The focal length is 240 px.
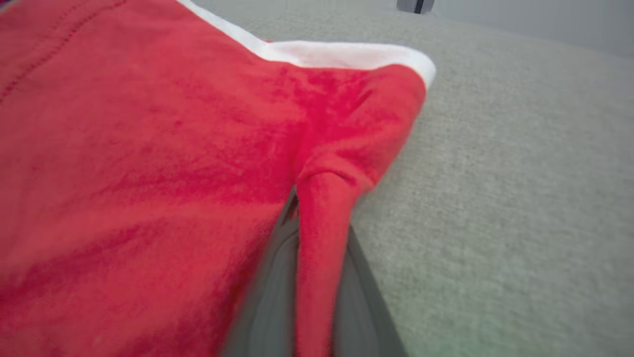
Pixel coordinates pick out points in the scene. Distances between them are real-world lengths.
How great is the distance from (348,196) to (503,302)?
0.059 metres

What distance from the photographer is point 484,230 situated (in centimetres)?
8.5

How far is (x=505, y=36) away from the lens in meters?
0.164

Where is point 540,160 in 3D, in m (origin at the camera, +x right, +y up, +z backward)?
(0.097, 0.007, -0.101)

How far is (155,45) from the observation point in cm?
13.5

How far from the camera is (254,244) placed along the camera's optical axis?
83 mm

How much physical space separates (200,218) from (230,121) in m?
0.046

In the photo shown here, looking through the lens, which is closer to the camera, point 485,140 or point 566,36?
point 485,140

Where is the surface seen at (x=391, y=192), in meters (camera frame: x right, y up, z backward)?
(0.029, -0.006, -0.093)

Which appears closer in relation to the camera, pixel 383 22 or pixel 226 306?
pixel 226 306

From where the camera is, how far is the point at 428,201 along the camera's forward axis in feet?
0.297

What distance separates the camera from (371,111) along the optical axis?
93mm

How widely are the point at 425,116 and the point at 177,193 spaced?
11.3cm

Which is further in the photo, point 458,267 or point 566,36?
point 566,36

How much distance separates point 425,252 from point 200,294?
0.074 metres

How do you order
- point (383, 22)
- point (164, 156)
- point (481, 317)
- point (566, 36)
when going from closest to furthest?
1. point (481, 317)
2. point (164, 156)
3. point (383, 22)
4. point (566, 36)

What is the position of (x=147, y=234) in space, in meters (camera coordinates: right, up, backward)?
(-0.059, -0.020, -0.083)

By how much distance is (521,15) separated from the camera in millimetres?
367

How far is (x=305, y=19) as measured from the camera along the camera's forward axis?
172 millimetres

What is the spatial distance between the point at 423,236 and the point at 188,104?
4.59 inches

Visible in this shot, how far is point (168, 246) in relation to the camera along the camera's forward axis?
0.268 feet

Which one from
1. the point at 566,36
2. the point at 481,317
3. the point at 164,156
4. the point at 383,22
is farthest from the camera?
the point at 566,36

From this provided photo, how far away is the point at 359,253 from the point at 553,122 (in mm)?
122
